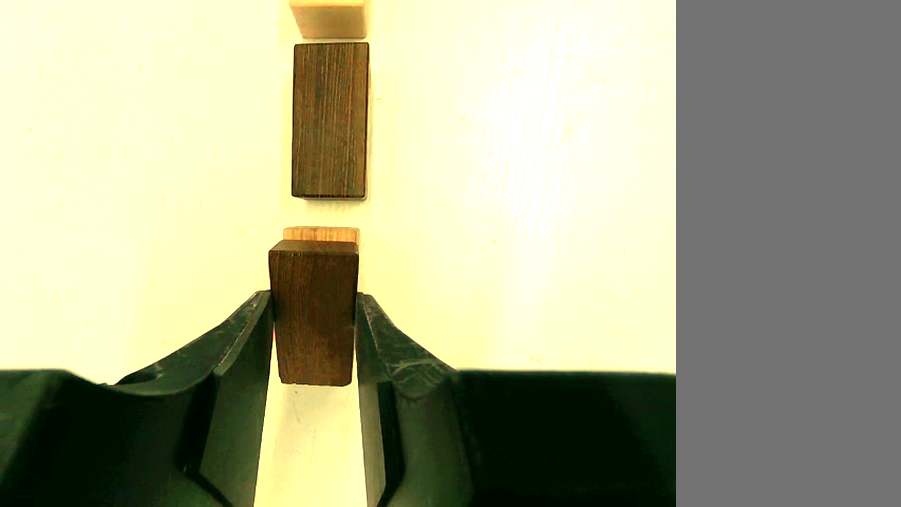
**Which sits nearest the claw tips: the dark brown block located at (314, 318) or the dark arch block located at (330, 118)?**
dark brown block

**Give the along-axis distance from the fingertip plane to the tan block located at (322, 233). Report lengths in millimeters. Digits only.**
28

